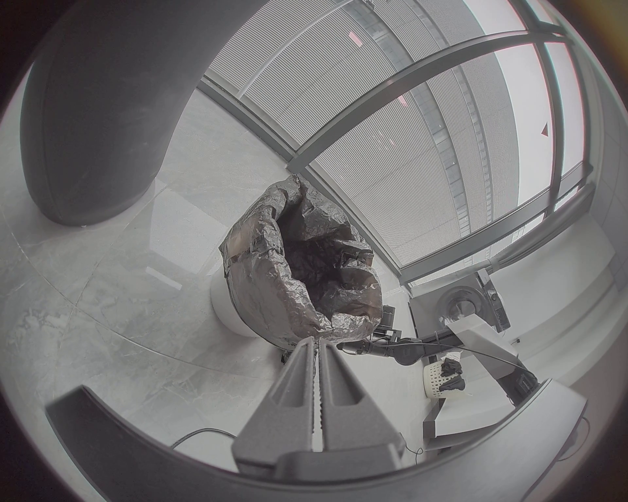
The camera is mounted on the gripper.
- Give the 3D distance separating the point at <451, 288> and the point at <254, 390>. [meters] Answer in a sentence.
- The 3D distance between the point at <451, 288> and the point at <254, 390> comes to 1.624 m.
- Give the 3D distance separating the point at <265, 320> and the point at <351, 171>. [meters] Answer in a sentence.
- The 3D distance between the point at <265, 320> and the point at <351, 171> comes to 0.889 m.
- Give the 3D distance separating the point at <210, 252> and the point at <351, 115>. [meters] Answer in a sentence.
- The 3D distance between the point at <210, 252> and the point at <351, 115> comes to 0.710 m.
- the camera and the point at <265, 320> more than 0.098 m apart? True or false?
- True
